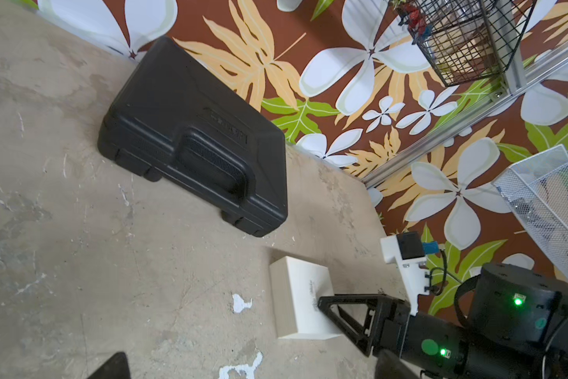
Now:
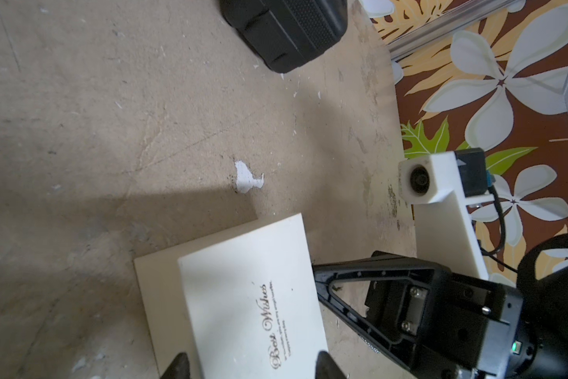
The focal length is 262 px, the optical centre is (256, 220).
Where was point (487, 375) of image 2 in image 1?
moved
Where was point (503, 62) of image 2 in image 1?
[454, 179]
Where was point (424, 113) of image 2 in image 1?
[407, 222]
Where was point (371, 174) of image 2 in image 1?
[354, 283]
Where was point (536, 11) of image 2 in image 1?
[463, 144]
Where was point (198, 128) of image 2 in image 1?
[210, 281]
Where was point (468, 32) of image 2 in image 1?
[420, 162]
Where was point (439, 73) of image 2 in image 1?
[409, 192]
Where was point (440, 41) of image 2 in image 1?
[403, 170]
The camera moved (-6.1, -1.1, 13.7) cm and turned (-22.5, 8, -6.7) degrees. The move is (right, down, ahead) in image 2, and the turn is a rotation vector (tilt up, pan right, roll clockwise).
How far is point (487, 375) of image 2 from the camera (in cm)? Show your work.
Match in image 1: it moved, so can't triangulate
Depth by eye ≈ 14.0 cm
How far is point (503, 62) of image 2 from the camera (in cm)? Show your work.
Match in image 1: (454, 179)
Lens distortion: small, but non-square pixels can throw off triangulation
Depth by eye ≈ 54.1 cm
